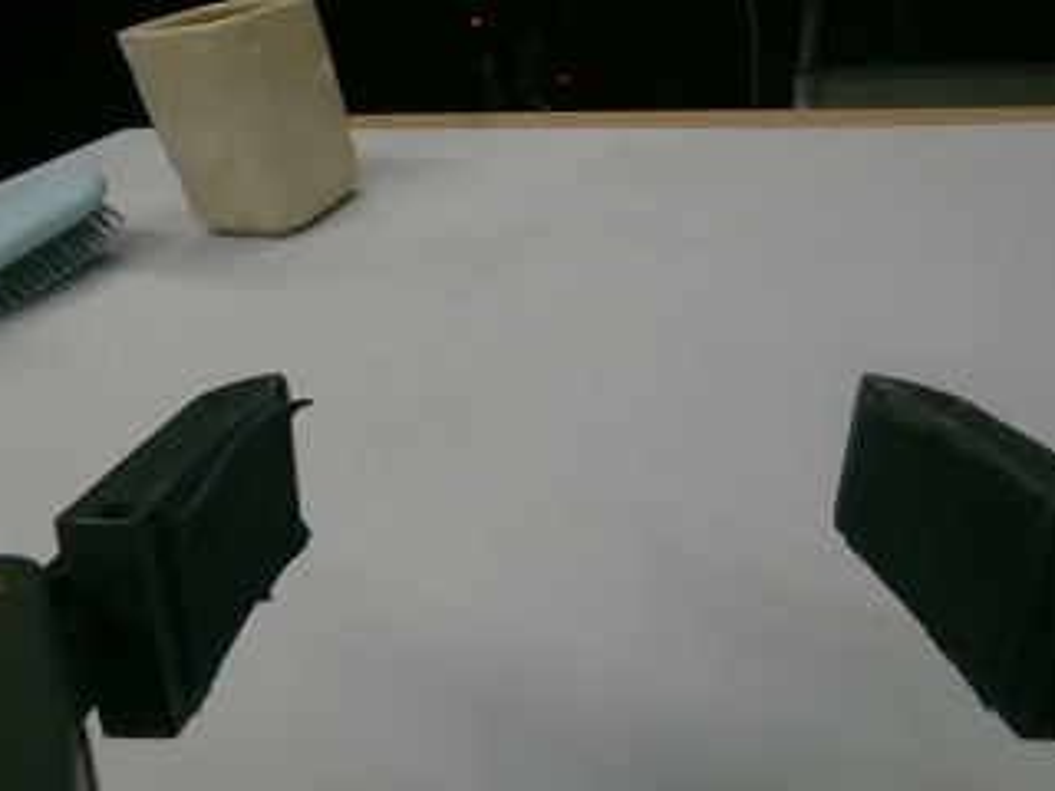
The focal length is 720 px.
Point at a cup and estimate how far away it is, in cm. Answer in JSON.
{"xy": [225, 57], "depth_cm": 33.5}
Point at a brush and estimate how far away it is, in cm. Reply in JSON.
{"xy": [24, 242], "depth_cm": 36.2}
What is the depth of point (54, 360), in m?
0.32
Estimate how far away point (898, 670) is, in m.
0.15
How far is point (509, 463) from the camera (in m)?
0.22
